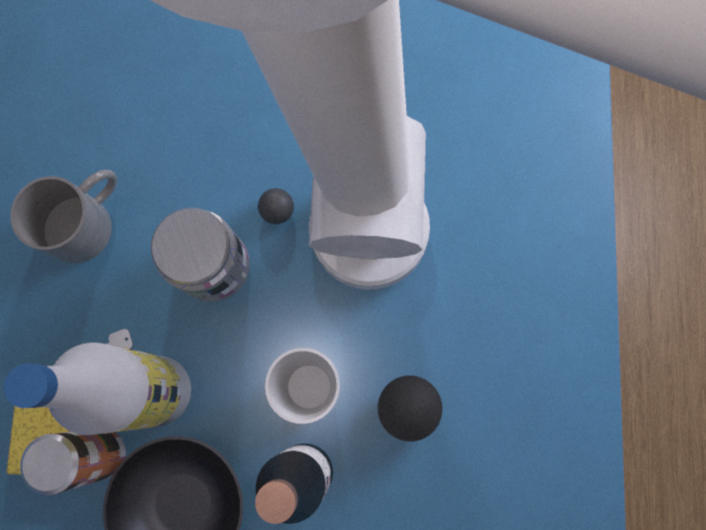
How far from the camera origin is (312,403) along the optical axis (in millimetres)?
780

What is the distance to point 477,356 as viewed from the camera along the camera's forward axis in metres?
0.788

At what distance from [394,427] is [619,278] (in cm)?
98.4

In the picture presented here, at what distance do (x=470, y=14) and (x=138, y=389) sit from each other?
567mm

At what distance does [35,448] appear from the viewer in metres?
0.652

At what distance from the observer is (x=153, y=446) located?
0.745 metres

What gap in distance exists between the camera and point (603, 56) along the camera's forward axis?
23.7 cm

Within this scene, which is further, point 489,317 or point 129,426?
point 489,317

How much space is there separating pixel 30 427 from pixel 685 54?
2.414 feet

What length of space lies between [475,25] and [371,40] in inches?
22.78

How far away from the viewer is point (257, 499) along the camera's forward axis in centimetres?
54.5

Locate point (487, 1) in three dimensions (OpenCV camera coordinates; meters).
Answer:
(0.042, -0.081, 0.225)

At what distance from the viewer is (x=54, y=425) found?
30.04 inches

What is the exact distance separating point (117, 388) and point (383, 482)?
0.313m

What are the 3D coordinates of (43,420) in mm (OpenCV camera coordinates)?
(-324, 162, 764)

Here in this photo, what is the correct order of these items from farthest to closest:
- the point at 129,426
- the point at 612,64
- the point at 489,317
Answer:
the point at 489,317
the point at 129,426
the point at 612,64

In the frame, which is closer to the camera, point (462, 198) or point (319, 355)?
point (319, 355)

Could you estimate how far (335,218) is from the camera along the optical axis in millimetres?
599

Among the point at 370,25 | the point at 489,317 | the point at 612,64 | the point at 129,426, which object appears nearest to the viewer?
the point at 612,64

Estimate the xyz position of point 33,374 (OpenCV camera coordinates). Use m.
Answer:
(-0.218, 0.074, 0.497)

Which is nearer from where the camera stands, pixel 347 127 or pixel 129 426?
pixel 347 127

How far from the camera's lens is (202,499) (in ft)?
2.512

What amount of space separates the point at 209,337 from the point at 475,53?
0.446 metres
